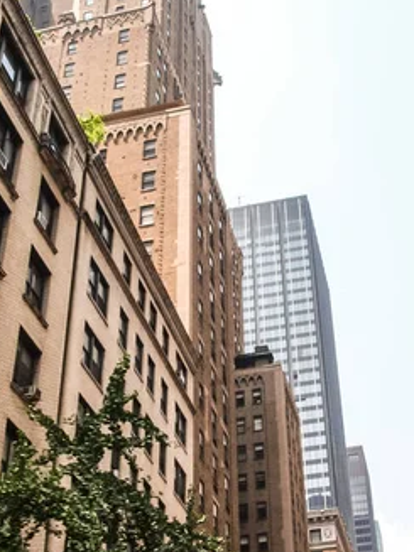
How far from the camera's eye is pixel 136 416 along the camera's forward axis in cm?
1651

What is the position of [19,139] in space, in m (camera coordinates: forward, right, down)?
(29.16, -6.24, -4.52)

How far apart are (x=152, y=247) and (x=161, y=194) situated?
504 cm

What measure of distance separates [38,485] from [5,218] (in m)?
14.8

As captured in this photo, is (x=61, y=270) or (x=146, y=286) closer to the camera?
(x=61, y=270)

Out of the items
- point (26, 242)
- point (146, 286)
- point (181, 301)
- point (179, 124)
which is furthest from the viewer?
point (179, 124)

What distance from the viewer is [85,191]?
34.5m

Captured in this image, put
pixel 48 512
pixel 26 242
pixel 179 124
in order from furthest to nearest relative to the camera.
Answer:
pixel 179 124, pixel 26 242, pixel 48 512

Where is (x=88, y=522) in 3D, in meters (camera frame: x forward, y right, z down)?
(13.66, -1.97, 4.08)

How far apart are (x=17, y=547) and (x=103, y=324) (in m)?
20.7

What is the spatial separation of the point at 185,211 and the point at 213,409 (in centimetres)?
1503

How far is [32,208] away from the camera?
28.9m

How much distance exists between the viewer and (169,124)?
7022cm

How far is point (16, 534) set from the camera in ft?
43.8

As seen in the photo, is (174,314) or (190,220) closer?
(174,314)

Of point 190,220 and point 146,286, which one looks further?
point 190,220

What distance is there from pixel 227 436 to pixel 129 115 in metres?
28.2

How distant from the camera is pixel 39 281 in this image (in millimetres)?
28816

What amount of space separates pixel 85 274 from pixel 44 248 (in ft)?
11.0

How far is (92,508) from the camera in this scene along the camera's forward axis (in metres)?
13.8

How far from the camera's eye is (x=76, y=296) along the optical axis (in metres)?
30.9

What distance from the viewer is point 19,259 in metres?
26.9

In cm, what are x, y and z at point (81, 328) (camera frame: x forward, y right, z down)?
(3068, -452, 192)
